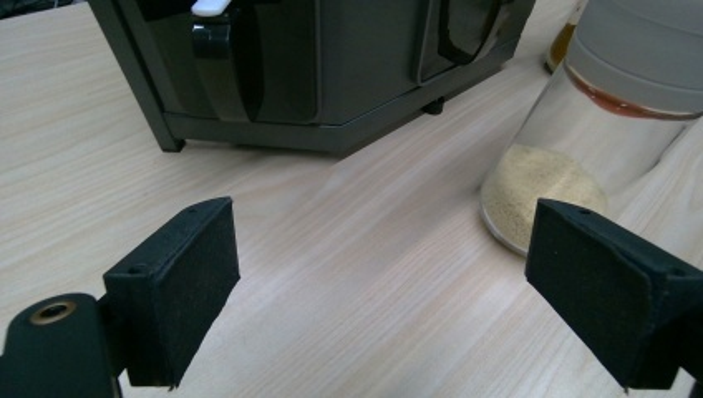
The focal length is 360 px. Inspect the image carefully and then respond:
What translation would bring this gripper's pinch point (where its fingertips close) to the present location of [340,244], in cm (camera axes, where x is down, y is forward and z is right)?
(0.8, 1.2, -1.3)

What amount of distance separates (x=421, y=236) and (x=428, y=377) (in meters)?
0.048

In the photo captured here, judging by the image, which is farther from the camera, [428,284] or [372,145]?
[372,145]

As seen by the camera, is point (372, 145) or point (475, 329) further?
point (372, 145)

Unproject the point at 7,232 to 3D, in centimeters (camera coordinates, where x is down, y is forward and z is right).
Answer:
(1.2, 12.4, -11.9)

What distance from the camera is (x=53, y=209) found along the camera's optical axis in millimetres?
131

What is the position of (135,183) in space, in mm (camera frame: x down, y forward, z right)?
(-6, 141, -86)

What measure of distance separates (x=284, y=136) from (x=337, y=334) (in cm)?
7.8

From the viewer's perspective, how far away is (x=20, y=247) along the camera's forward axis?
0.120 metres

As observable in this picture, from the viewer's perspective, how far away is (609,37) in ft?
0.254

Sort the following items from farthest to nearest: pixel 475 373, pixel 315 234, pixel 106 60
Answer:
1. pixel 106 60
2. pixel 315 234
3. pixel 475 373

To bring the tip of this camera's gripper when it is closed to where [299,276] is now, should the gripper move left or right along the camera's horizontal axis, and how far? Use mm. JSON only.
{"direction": "left", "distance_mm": 27}

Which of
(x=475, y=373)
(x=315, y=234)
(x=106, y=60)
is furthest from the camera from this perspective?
(x=106, y=60)

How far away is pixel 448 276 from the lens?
118 mm

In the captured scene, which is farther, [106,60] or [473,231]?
[106,60]

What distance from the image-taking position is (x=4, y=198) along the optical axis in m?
0.134

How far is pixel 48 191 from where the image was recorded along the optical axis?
137 mm

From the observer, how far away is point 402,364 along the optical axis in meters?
0.099

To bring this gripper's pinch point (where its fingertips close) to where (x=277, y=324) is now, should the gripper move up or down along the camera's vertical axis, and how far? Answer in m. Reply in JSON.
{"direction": "down", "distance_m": 0.029}

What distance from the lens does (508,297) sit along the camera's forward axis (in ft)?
0.372

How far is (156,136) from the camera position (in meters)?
0.150

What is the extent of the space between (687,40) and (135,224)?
0.518 ft

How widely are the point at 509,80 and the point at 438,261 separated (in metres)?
0.138

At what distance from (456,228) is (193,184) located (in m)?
0.103

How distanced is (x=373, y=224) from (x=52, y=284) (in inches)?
4.14

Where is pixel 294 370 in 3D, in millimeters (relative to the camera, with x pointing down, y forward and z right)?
(46, 97, -16)

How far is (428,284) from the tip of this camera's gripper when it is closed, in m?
0.025
